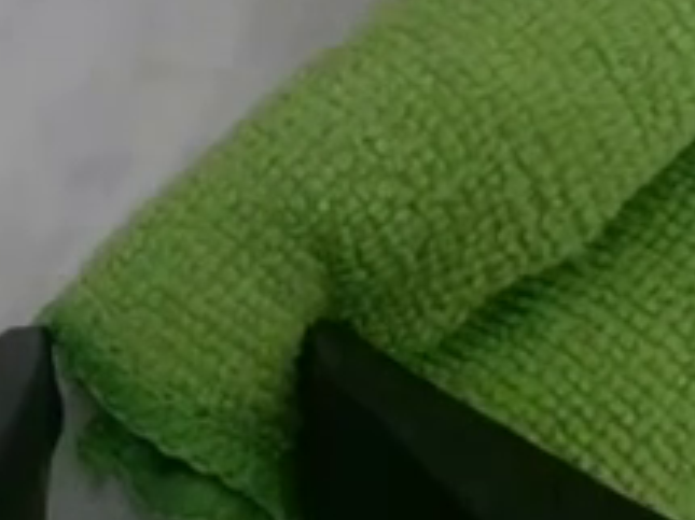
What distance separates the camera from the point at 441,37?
108 millimetres

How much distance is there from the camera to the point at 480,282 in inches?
4.34

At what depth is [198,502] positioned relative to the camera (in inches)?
4.17

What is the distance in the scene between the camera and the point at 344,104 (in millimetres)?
105

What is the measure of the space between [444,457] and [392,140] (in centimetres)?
3.5

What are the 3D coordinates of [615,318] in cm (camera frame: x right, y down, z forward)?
(2.6, 0.6, 11.8)

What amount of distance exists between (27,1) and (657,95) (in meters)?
0.065

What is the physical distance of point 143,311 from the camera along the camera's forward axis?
9.9cm

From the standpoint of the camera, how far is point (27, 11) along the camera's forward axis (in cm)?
11.1

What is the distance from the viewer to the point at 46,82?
110mm

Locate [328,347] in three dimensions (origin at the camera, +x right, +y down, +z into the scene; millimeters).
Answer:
(-2, 8, 103)

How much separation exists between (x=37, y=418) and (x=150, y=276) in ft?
0.064

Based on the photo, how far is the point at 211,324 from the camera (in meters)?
0.101

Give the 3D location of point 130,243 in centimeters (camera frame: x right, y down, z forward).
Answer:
(-2.1, -0.2, 10.1)

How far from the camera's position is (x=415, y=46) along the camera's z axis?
0.352 ft

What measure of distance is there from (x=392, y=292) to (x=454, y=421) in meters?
0.022

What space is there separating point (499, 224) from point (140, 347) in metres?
0.037
